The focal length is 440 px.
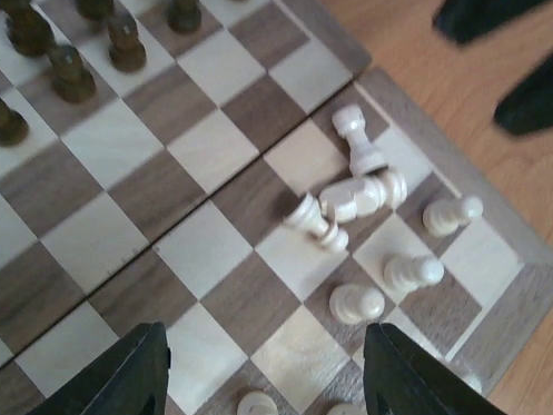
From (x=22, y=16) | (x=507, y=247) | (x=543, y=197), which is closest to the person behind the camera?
(x=22, y=16)

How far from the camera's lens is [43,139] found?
173 millimetres

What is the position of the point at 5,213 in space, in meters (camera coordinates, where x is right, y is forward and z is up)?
(-0.104, 0.163, -0.002)

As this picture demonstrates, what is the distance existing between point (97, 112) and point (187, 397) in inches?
4.74

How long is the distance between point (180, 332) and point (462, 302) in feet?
0.409

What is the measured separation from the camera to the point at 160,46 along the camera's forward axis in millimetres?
195

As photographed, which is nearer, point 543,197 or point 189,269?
point 189,269

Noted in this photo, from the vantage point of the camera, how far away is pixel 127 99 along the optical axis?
0.185 meters

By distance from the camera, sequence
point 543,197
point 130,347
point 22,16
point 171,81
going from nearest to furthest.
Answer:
point 130,347 → point 22,16 → point 171,81 → point 543,197

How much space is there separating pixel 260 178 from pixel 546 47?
0.750 ft

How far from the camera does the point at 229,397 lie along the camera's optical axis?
167 mm

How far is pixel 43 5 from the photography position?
0.188m

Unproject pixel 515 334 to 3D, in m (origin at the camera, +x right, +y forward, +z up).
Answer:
(0.109, 0.202, -0.058)

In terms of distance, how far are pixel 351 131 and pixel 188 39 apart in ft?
0.284

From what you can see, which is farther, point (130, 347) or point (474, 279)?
point (474, 279)

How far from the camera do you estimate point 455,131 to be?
0.827ft

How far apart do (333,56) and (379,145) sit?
0.165 feet

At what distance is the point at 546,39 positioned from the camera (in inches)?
11.33

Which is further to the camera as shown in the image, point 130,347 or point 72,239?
point 72,239

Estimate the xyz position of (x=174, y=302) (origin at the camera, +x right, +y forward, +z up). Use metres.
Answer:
(-0.040, 0.170, -0.037)

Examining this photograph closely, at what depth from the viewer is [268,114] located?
199mm

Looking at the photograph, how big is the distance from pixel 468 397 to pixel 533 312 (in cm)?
17.4

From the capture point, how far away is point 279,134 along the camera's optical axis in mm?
197
